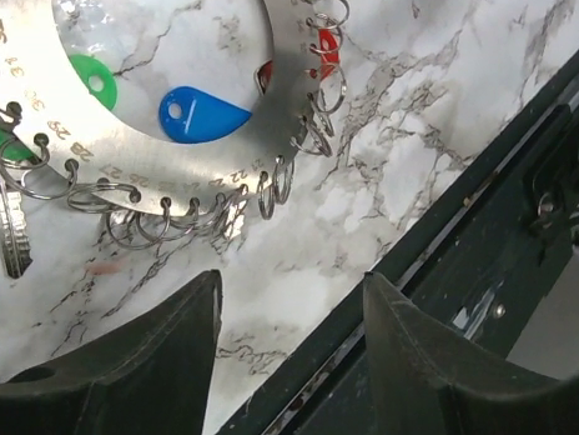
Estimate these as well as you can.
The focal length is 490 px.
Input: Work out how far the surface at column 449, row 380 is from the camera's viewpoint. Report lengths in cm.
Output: 6.8 cm or so.
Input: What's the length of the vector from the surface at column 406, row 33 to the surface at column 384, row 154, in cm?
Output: Best guess: 7.1 cm.
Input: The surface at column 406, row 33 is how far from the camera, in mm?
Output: Depth: 277 mm.
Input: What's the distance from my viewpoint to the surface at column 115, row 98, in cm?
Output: Close to 17.7 cm.
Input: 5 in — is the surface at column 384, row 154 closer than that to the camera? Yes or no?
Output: no
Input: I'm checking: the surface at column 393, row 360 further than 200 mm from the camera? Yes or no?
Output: no
